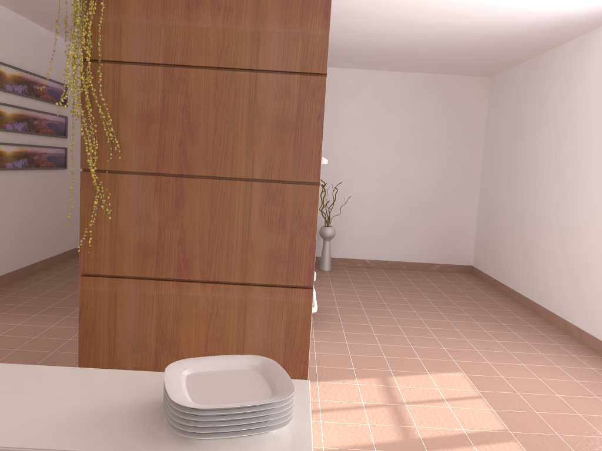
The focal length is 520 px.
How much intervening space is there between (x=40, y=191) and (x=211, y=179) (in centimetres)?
421

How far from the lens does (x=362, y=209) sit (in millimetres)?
6704

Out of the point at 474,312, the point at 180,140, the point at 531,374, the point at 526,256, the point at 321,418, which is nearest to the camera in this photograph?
the point at 180,140

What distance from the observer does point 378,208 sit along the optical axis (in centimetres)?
670

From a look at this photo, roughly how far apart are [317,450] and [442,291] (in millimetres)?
3614

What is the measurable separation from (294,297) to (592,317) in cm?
307

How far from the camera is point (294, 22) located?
1.89 metres

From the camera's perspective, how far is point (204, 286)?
6.57 feet

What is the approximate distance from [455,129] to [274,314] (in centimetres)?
525

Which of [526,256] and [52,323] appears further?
[526,256]

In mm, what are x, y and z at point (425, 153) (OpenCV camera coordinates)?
(1588, -915, 6626)

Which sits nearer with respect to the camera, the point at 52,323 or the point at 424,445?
the point at 424,445

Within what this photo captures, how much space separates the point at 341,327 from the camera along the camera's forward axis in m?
4.15

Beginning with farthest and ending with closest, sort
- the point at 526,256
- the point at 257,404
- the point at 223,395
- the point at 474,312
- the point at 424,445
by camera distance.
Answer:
1. the point at 526,256
2. the point at 474,312
3. the point at 424,445
4. the point at 223,395
5. the point at 257,404

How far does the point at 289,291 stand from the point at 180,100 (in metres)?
0.82

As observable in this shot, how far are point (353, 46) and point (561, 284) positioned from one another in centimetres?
300

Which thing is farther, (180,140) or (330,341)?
(330,341)

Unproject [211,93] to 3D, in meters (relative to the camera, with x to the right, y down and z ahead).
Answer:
(-0.33, -0.49, 1.92)

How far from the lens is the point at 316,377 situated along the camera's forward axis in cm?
314

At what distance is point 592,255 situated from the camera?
4.06 m

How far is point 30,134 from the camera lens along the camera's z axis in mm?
5169

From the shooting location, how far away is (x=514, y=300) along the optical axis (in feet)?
17.8

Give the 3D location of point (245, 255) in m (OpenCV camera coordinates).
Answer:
(-0.21, 0.12, 1.99)
